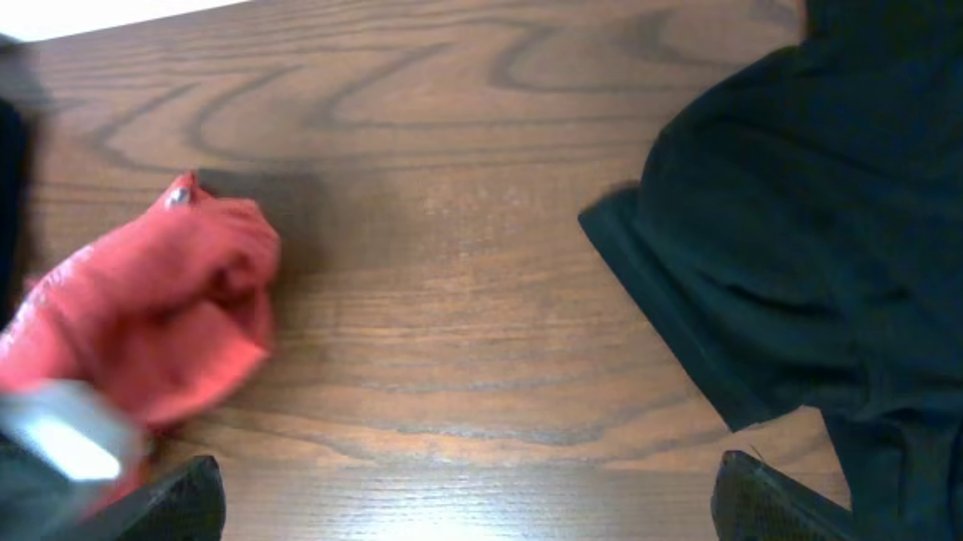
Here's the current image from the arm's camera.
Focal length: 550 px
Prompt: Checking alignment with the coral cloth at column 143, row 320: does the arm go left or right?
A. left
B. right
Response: A

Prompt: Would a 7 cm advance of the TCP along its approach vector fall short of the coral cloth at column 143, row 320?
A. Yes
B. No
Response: A

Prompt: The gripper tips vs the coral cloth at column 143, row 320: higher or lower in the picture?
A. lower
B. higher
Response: A

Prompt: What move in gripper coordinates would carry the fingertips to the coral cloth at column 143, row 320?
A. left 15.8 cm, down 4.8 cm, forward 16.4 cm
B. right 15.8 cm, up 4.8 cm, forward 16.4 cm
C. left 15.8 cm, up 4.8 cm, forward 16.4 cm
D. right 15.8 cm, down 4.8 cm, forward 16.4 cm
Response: A

